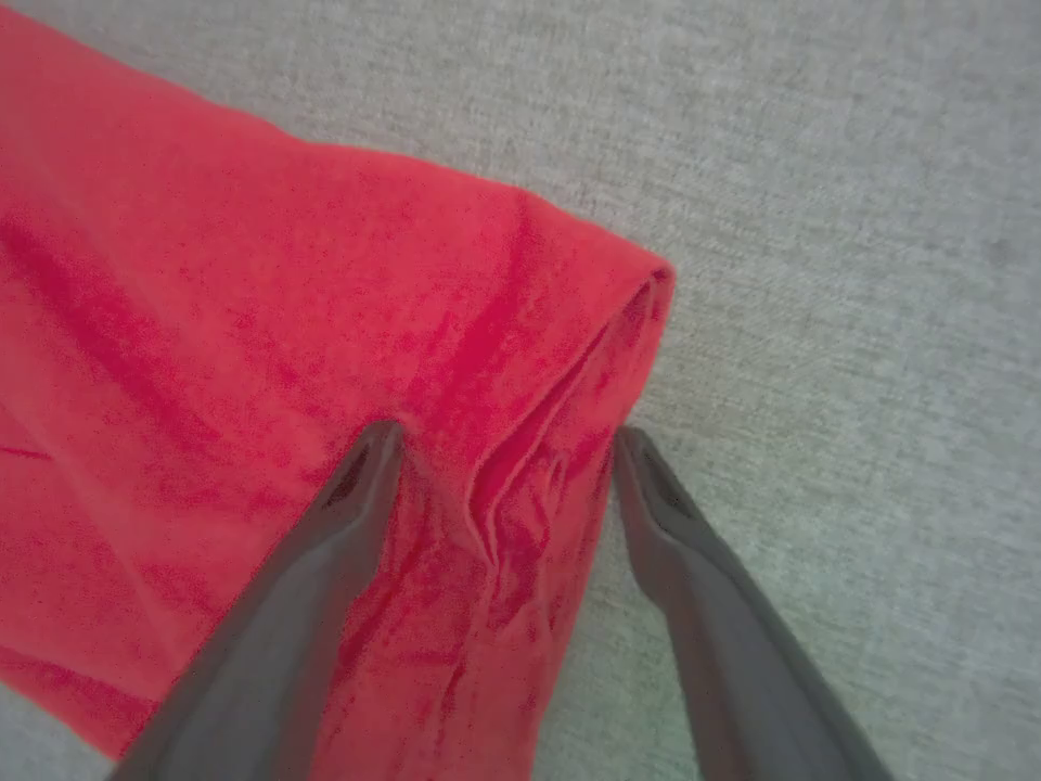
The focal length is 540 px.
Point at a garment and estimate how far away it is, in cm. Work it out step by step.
Location: (149, 289)
Endpoints: (59, 717), (242, 114)
Size in pixels = sqrt((242 - 59)^2 + (717 - 114)^2) = 630 px
Real size ≈ 12.8 cm
Distance from the camera = focal length * real size / size in pixels = 540 * 12.8 / 630 = 11.0 cm
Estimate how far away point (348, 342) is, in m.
0.10
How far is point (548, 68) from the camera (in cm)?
9.8
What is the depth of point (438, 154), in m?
0.10
